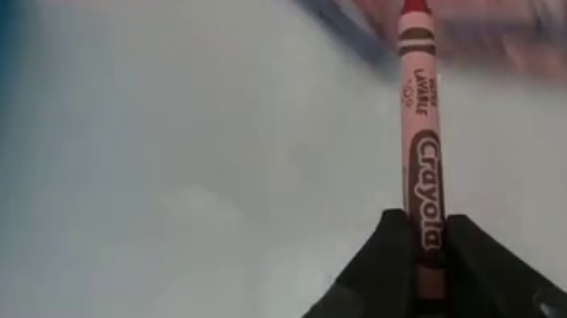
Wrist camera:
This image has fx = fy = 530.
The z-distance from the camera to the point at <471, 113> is 193 millimetres.
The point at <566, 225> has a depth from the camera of 165 millimetres.
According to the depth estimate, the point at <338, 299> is 71 millimetres from the camera.
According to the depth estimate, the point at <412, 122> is 105 millimetres from the camera.
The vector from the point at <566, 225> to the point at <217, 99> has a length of 147 millimetres.
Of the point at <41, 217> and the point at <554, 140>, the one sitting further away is the point at <41, 217>.
